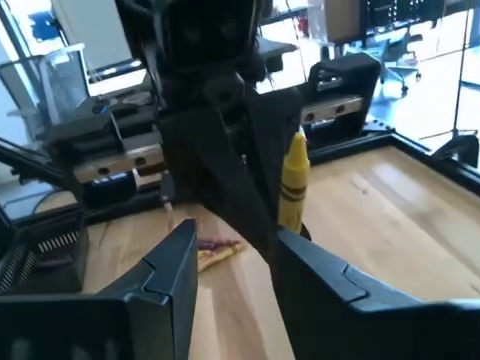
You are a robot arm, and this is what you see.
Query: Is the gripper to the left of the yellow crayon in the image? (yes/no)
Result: yes
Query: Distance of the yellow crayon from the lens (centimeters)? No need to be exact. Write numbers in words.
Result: ten centimetres
